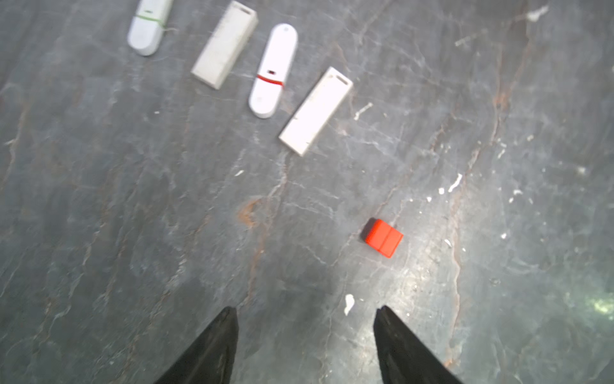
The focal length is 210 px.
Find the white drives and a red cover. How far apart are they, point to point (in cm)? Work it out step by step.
White drives: pixel (315, 111), depth ~ 13.9 cm
Red cover: pixel (384, 238), depth ~ 12.9 cm
Difference across the image ~ 8.5 cm
Depth difference = 13.9 - 12.9 = 1.0 cm
Total distance = sqrt(difference across the image**2 + depth difference**2) = sqrt(8.5**2 + 1.0**2) = 8.6 cm
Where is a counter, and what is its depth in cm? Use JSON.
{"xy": [99, 232], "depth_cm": 14.3}
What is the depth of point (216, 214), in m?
0.14
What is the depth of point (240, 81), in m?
0.15
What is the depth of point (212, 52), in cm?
14.5
